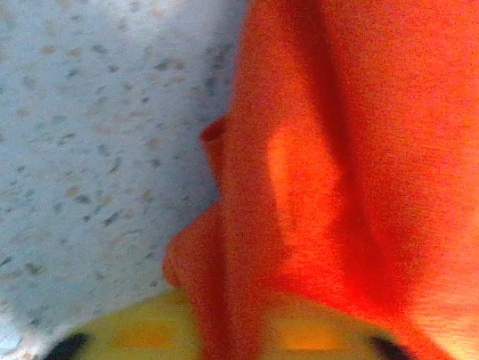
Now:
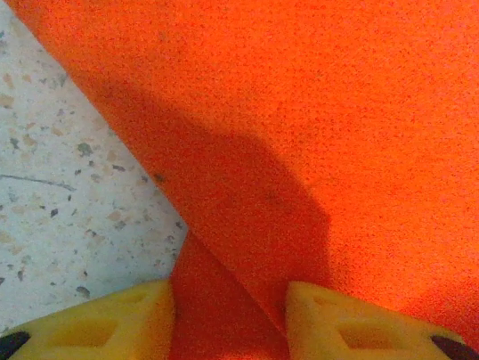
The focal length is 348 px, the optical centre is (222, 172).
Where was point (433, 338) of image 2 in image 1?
on the gripper
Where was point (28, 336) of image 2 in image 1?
on the gripper
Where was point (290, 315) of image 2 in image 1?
on the gripper
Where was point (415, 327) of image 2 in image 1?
on the gripper
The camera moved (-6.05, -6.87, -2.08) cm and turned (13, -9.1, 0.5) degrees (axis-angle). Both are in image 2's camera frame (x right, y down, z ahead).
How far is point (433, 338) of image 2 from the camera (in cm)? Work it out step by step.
Match in image 1: it moves with the camera, so can't triangulate
Depth by eye: about 6.2 cm
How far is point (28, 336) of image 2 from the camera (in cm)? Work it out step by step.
Match in image 1: it moves with the camera, so can't triangulate
Depth by eye: about 6.3 cm
